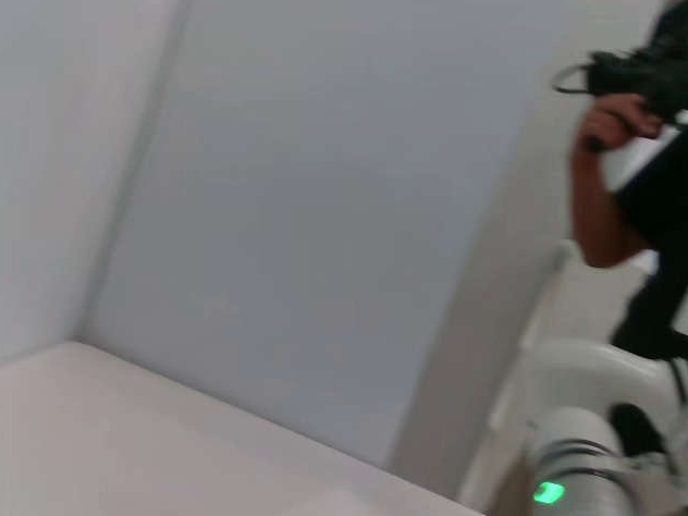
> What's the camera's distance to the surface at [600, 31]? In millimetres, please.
1180mm
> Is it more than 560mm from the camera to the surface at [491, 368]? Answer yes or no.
Yes
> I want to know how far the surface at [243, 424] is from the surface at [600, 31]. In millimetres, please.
921mm
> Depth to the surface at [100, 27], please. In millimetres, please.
581mm
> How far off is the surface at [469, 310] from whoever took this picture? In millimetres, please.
1349mm
